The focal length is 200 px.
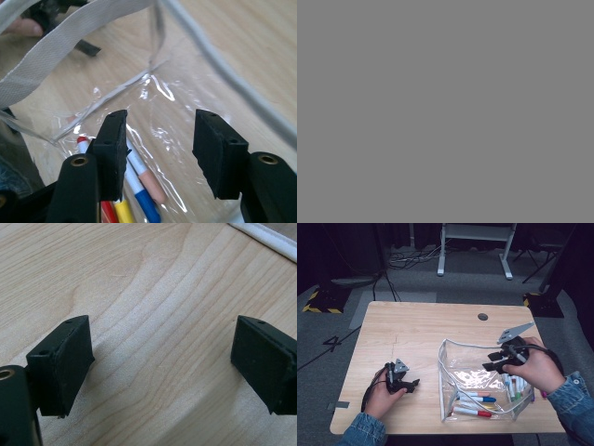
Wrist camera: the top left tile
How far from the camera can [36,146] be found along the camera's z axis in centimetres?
30.1

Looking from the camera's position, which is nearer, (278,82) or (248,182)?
(248,182)

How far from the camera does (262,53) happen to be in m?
0.343

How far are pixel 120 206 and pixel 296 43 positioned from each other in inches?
15.11

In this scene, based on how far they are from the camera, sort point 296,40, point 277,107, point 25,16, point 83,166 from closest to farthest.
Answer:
point 83,166, point 25,16, point 277,107, point 296,40

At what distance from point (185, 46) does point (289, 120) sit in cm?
19.8

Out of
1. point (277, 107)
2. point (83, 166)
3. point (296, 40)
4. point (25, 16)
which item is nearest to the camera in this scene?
point (83, 166)

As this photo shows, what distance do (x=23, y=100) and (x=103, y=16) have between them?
0.223m

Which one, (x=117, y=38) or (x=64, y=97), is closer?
(x=64, y=97)

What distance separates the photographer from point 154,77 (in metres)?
0.334

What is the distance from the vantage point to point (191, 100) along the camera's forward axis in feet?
1.045

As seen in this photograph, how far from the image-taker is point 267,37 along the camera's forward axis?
0.353 m

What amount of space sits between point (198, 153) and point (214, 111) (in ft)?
0.746

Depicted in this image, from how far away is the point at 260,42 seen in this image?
350 millimetres

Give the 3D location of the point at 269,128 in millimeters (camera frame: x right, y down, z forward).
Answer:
(178, 25, 300)

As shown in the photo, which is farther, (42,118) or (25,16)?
(42,118)

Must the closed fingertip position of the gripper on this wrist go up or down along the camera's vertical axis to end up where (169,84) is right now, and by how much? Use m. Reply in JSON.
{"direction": "up", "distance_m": 0.051}

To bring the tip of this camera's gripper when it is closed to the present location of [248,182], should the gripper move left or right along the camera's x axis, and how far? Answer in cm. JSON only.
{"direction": "right", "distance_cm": 2.9}

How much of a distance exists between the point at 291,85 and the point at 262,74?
0.154 ft

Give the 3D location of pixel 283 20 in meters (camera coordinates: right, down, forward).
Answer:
(0.241, -0.162, 0.364)

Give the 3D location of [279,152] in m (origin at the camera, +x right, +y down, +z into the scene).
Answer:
(0.184, 0.058, 0.288)

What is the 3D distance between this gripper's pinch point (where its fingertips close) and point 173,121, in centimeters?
19.8

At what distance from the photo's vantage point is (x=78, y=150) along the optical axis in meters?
0.297

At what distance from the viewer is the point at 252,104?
1.028ft

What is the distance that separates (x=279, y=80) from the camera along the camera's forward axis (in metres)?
0.326

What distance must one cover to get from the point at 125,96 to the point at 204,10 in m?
0.223

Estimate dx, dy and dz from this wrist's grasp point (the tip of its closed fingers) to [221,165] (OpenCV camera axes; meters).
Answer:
(0.021, 0.013, -0.038)
